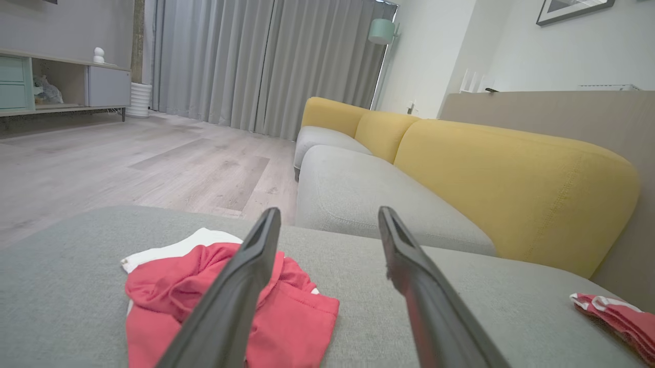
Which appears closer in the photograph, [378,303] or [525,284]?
[378,303]

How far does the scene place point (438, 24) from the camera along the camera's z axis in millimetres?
2086

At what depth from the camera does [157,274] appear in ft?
0.698

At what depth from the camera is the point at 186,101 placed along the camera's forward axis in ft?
10.871

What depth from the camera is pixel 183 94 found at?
129.26 inches

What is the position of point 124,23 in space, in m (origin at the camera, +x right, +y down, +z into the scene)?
(-2.131, -1.804, 2.503)

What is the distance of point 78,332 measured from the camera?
18.7 centimetres

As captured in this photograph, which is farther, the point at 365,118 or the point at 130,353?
the point at 365,118

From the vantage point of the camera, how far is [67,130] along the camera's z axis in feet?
5.781

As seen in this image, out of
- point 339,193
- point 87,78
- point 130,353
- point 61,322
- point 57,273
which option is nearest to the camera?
point 130,353

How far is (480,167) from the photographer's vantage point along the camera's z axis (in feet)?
3.021

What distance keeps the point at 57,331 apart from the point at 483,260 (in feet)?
2.034

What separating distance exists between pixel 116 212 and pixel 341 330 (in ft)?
1.256

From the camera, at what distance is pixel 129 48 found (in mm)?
2624

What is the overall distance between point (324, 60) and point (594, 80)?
9.608 ft

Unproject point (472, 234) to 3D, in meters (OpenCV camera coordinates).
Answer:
(0.419, 0.116, 0.714)

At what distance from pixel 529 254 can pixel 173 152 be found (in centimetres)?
214.2

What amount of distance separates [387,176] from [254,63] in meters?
3.019

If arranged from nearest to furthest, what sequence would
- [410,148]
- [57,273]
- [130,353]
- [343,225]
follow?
[130,353], [57,273], [343,225], [410,148]

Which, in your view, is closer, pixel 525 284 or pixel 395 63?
pixel 525 284

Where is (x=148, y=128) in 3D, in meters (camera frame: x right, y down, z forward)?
(-1.735, -0.649, 2.379)

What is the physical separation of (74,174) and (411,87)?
101.05 inches

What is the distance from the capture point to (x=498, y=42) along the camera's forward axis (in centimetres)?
171.7
